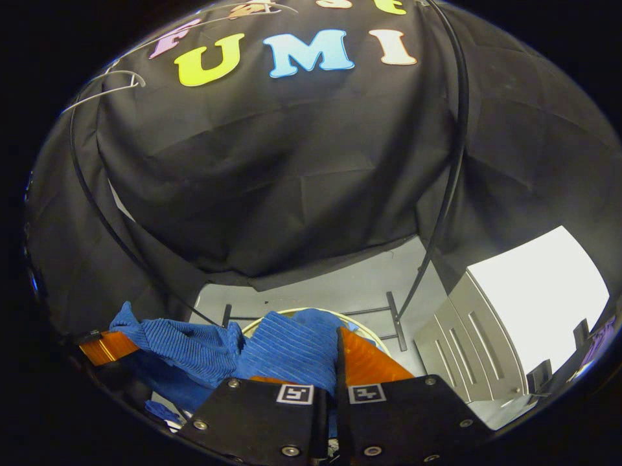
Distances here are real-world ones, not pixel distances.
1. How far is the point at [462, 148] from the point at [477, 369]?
Approximately 0.508 m
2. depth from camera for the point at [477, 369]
Approximately 0.237 m
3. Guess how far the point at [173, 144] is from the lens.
Approximately 0.585 m
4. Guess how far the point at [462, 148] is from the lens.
Approximately 0.226 m
